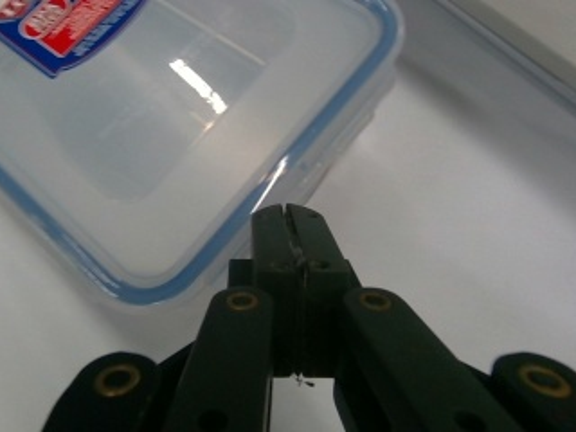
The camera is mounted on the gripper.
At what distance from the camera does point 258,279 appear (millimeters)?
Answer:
Looks like 79 millimeters.
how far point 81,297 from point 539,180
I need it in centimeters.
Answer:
Approximately 21.3 centimeters.
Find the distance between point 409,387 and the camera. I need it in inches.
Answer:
I'd estimate 2.1 inches.
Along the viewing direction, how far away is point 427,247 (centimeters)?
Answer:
The depth is 17.7 centimeters.
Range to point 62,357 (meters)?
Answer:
Roughly 0.165 meters.
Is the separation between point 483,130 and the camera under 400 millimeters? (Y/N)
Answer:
Y
